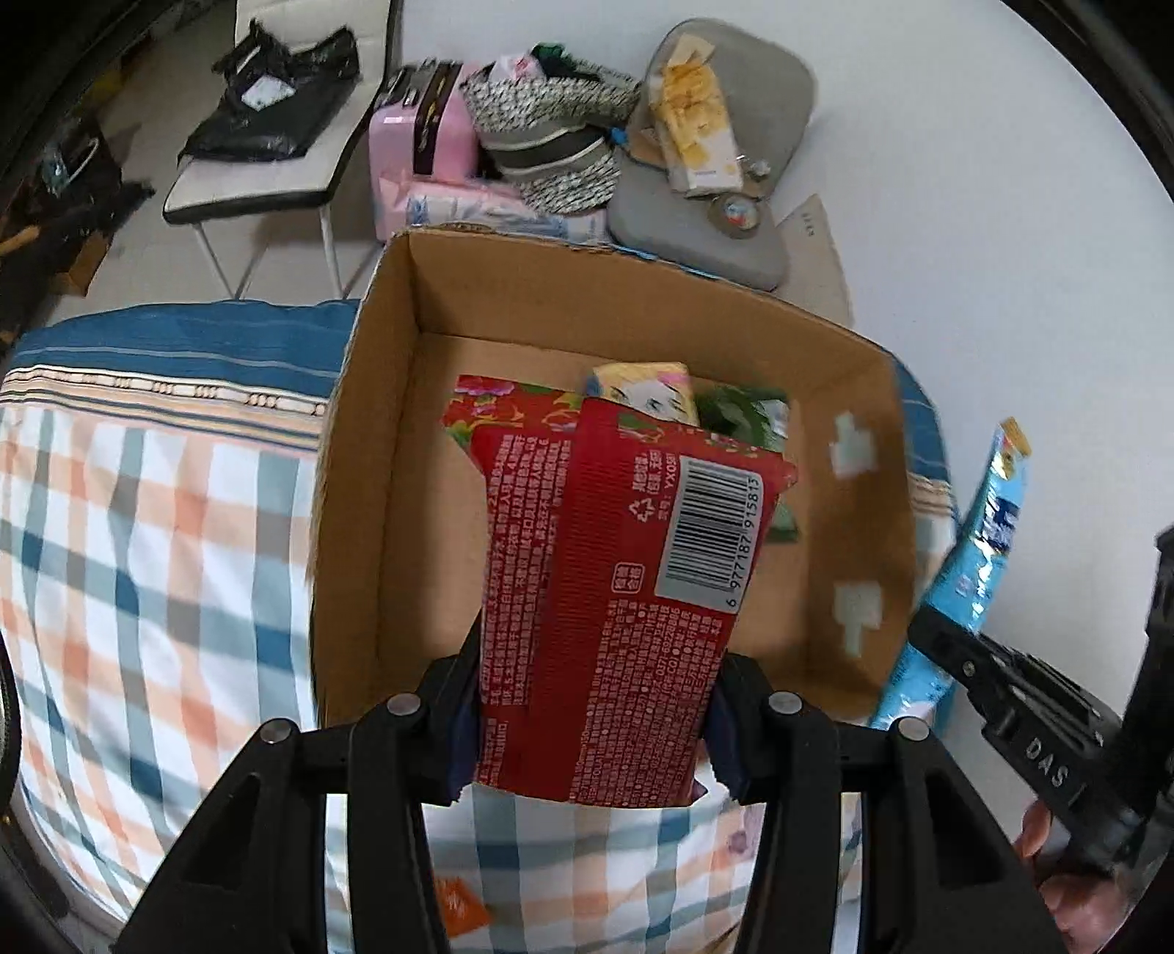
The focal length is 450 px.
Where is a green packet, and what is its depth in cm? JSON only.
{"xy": [742, 415], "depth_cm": 28.2}
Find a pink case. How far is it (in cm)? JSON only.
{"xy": [419, 147], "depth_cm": 61.5}
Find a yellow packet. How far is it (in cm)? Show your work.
Location: (650, 386)
Endpoints: (590, 374), (693, 396)
Size in the image = sqrt((693 - 590)^2 + (396 - 374)^2) = 105 px
Actual size: about 6.7 cm
Distance = focal length * actual size / size in the image = 450 * 6.7 / 105 = 28.7 cm
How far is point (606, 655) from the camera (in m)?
0.085
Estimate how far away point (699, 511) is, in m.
0.083
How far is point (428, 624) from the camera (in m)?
0.250
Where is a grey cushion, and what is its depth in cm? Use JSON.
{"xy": [705, 221], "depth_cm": 76.6}
